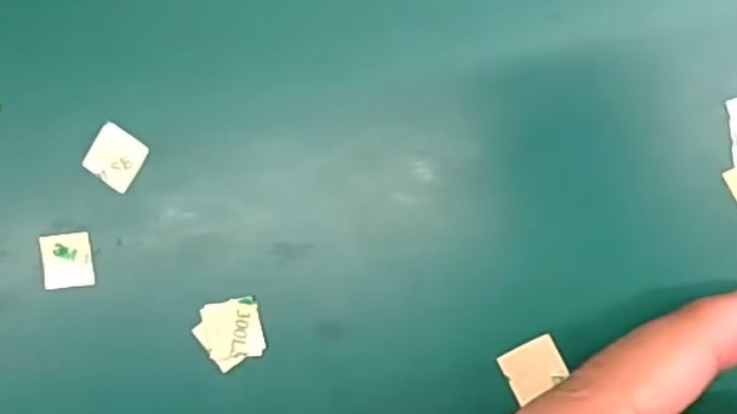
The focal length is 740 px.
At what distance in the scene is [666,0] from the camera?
0.598ft

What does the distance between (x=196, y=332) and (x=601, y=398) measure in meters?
0.115

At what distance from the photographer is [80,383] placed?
221 mm

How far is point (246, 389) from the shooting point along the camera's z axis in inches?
8.26

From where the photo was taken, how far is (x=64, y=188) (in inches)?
8.58

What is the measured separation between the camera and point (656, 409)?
142mm

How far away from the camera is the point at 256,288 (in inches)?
8.17

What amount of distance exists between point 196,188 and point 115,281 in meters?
0.036

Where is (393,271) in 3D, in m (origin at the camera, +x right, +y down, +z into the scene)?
(0.007, 0.017, 0.201)

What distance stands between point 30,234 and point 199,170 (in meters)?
0.054

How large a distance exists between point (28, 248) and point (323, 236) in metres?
0.088

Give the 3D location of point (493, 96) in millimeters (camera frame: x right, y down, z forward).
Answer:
(33, -29, 193)

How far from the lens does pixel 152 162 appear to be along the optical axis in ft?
0.700

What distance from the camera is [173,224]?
0.212 metres

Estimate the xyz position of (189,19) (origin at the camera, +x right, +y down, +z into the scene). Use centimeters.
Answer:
(-5.0, -5.3, 21.2)

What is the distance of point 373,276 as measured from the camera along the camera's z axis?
0.662ft
